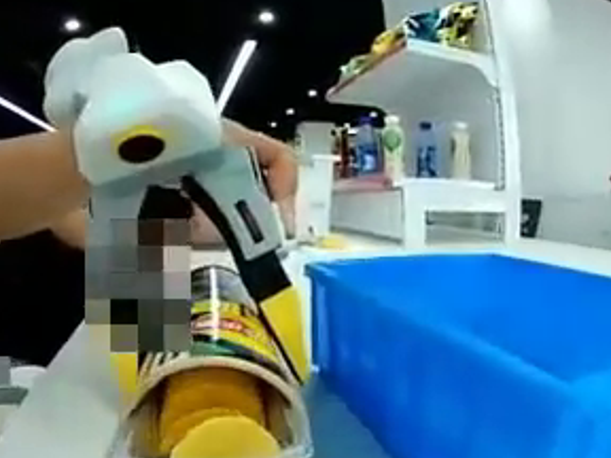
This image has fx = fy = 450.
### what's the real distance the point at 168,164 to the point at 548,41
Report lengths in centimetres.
about 300.8cm

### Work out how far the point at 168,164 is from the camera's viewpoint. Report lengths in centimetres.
about 22.8cm

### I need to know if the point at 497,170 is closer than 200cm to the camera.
yes

